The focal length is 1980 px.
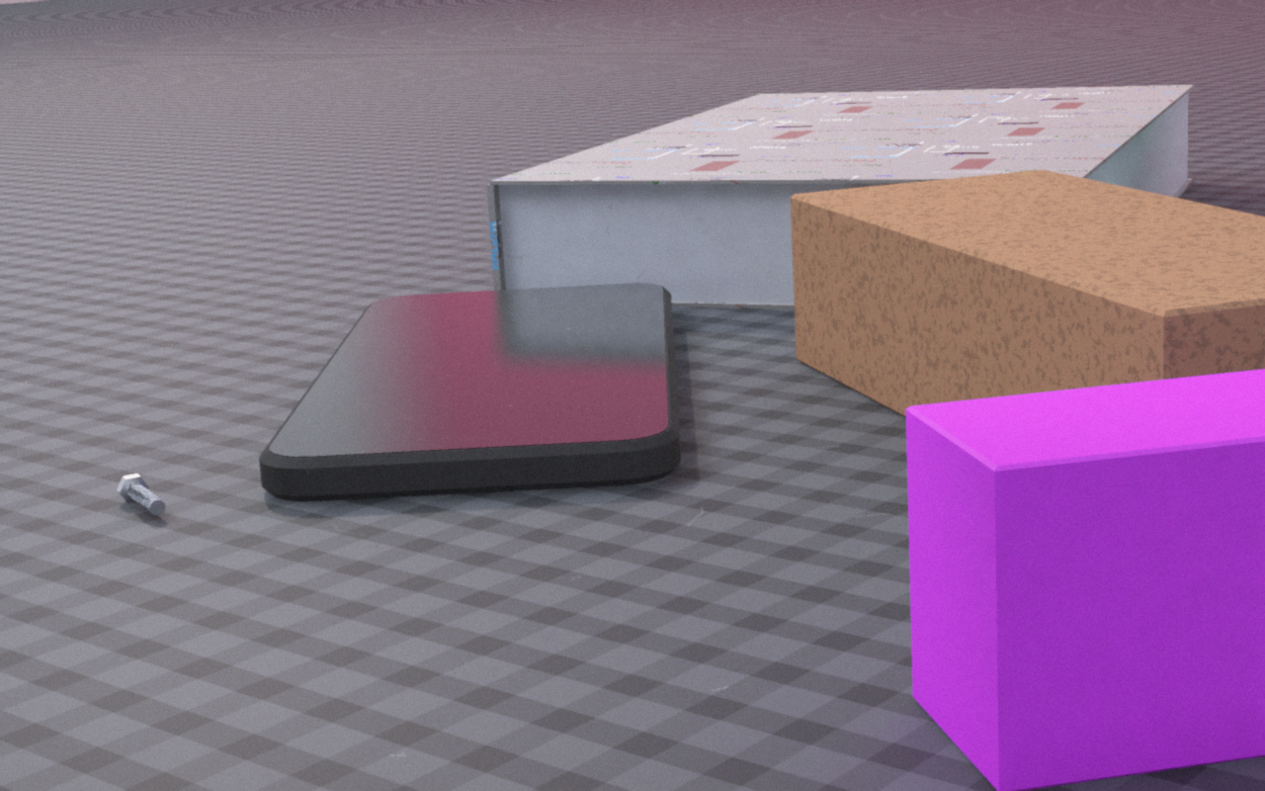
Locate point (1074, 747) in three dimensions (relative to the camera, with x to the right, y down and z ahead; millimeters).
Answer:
(50, 39, 222)

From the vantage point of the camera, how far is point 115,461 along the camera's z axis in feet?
1.274

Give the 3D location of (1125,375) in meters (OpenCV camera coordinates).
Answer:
(0.075, -0.003, 0.302)

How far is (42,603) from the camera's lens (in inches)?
12.04

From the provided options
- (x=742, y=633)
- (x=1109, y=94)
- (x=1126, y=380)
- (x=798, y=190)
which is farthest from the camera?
(x=1109, y=94)

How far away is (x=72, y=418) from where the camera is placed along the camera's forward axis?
0.426 meters

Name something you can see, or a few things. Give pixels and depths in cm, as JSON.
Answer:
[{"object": "bolt", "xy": [140, 493], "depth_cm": 35.1}]

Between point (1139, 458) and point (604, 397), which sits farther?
point (604, 397)

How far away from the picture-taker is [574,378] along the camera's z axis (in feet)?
1.311

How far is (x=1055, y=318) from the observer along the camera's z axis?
1.052 feet

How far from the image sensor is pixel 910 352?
37.8cm

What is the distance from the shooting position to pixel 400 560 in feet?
1.040

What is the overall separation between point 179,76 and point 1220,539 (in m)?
1.377

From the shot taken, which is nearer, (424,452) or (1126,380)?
(1126,380)

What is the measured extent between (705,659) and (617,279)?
25.7 cm

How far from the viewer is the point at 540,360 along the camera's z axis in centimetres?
41.8

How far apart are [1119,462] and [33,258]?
506mm

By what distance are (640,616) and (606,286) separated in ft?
0.725
